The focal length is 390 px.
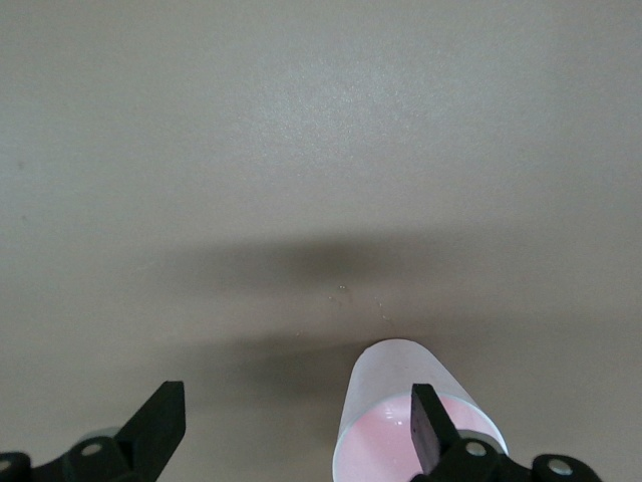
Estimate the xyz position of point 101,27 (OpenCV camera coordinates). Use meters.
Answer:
(-0.127, -0.124, 0.220)

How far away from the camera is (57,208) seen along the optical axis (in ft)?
0.778

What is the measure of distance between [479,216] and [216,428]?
218 mm

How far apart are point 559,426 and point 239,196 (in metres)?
0.252

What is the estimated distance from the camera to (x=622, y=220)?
0.751 ft

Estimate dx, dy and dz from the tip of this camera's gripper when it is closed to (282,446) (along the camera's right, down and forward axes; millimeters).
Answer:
(-18, 72, 95)

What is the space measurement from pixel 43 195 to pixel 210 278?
0.113 m

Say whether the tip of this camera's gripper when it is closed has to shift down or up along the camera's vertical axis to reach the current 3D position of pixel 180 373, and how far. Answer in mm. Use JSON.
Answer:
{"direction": "down", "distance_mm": 21}

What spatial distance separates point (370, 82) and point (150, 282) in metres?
0.179

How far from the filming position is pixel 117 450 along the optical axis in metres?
0.104

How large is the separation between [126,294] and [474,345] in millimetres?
222

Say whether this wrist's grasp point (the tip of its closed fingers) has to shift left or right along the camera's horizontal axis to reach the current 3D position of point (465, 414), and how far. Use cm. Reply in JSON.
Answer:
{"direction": "right", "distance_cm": 6.9}

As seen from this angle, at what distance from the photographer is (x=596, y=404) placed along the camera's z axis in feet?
0.813

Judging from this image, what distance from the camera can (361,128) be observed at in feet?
0.737

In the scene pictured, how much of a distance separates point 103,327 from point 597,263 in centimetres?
31.1

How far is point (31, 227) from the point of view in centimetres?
24.0

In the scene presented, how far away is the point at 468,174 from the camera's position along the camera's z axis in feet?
0.745

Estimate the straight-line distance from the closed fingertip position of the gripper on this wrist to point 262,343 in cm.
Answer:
8.8

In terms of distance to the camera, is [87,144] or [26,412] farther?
[26,412]

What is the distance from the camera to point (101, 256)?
0.241 meters

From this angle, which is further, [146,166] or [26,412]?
[26,412]

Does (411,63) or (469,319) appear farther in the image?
(469,319)

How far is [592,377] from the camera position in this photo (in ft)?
0.804

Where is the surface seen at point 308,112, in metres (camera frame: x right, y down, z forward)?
(-0.009, -0.076, 0.224)

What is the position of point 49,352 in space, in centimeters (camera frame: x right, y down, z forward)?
(-18.0, 7.1, 25.3)
